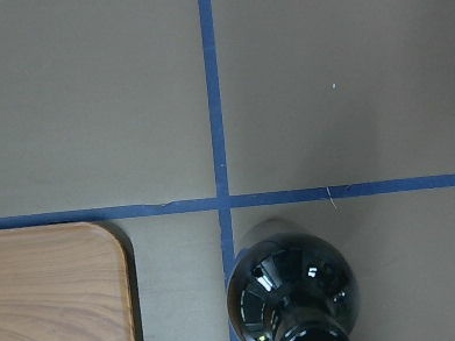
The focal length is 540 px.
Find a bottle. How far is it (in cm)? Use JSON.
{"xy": [291, 285], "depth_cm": 27.4}
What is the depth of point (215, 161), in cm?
43.6
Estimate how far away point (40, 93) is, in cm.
43.2
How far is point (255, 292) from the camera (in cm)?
28.4
